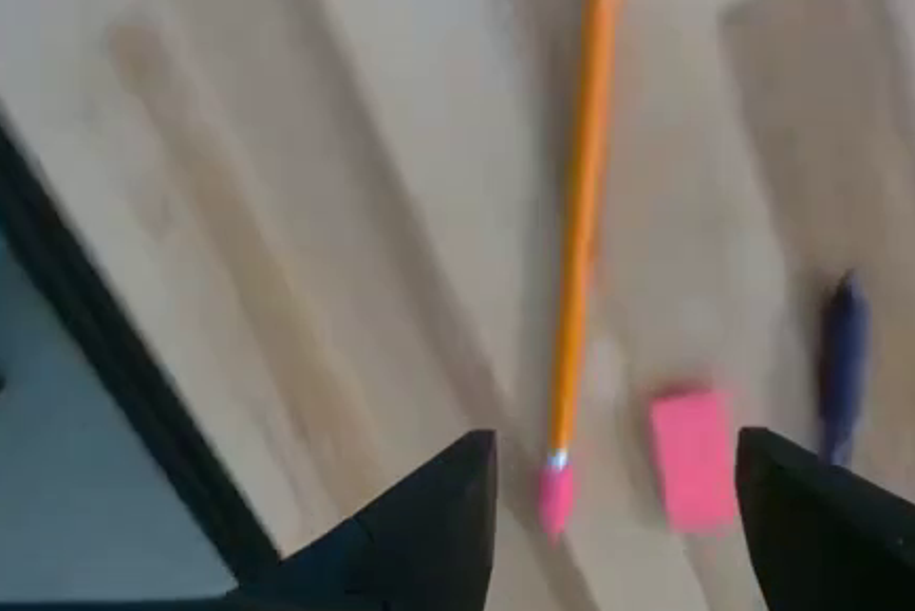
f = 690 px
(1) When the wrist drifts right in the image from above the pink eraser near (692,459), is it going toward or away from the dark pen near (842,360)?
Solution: Toward
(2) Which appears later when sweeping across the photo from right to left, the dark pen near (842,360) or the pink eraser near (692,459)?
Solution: The pink eraser
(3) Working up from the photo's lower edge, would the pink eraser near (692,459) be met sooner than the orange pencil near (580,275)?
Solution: Yes
